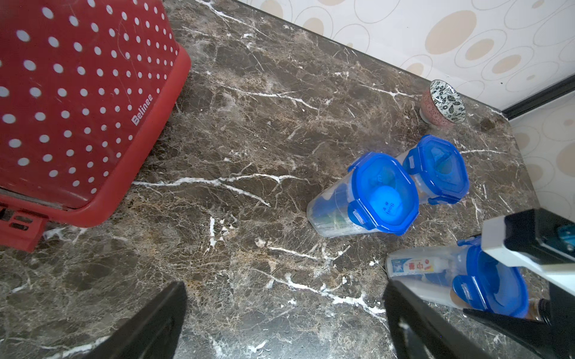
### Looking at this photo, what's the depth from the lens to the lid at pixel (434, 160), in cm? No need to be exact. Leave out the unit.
26

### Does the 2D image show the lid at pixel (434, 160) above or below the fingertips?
above

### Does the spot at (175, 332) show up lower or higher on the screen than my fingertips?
lower

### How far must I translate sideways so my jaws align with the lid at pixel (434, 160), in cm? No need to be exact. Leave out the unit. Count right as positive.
20

